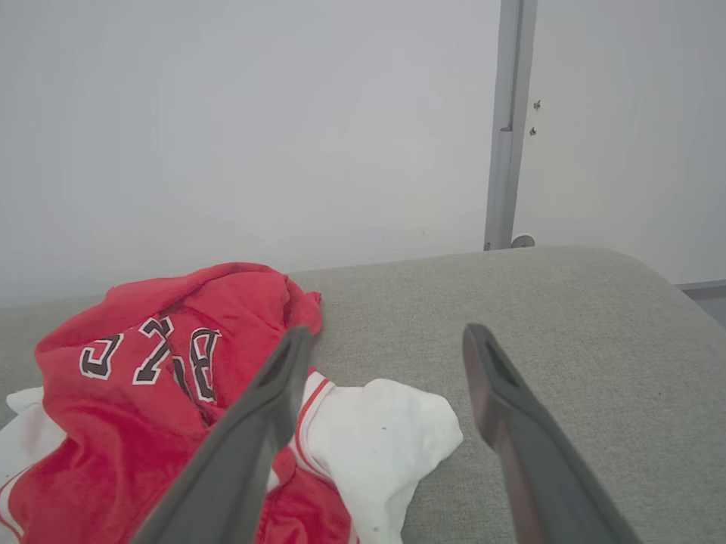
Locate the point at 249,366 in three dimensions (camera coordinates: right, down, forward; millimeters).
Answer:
(-77, 64, 261)

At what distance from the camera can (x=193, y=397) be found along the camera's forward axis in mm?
234

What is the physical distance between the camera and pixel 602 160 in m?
0.650

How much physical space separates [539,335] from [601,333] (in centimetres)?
5.4

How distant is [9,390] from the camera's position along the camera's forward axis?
13.39 inches

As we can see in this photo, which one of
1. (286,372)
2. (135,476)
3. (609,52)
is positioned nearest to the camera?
(286,372)

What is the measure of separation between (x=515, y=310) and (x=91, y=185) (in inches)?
23.44

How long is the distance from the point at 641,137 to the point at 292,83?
596 millimetres

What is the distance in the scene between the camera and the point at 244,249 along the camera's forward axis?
622 mm

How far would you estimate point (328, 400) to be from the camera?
0.239 meters

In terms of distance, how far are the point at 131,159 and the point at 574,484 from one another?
62.9 centimetres

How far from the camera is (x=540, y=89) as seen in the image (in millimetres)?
586

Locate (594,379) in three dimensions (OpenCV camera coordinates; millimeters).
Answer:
(176, 82, 278)

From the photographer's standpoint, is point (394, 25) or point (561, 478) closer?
point (561, 478)

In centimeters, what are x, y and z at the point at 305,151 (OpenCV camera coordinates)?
(-8.2, -17.4, 54.9)

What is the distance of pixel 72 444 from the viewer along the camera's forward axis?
0.232m

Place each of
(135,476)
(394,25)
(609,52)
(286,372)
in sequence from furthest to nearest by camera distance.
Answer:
(609,52) → (394,25) → (135,476) → (286,372)

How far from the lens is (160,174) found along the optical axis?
21.74 inches

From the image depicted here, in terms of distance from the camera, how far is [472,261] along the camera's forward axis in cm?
44.5

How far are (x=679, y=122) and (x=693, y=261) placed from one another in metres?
0.331

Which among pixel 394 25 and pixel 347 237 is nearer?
pixel 394 25

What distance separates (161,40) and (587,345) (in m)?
0.581
